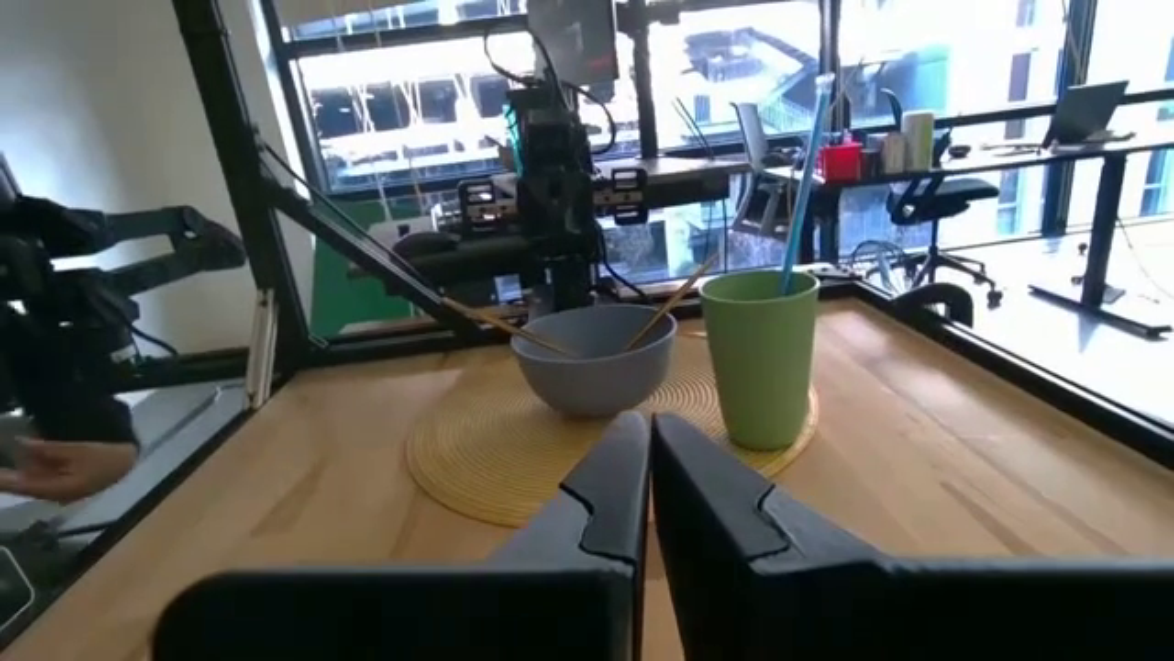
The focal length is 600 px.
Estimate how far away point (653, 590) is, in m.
0.328
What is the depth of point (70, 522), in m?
0.452
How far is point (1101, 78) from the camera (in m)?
3.511
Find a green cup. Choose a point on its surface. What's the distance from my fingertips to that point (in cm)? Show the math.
Where the fingertips would meet: at (655, 434), depth ≈ 10.9 cm
Green cup: at (760, 322), depth ≈ 39.9 cm
Ahead = object depth - fingertip depth = 39.9 - 10.9 = 29.0 cm
Right of the fingertips ≈ 9.8 cm
Down from the fingertips ≈ -2.6 cm
Straight-line distance = sqrt(ahead^2 + right^2 + down^2) = sqrt(29.0^2 + 9.8^2 + (-2.6)^2) = 30.7 cm
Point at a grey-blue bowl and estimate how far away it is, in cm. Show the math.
Pixel: (597, 384)
Edge pixels: (518, 360), (668, 360)
Size in the image = 668 - 518 = 150 px
True size ≈ 12.7 cm
Distance from the camera = focal length * true size / size in the image = 600 * 12.7 / 150 = 50.8 cm
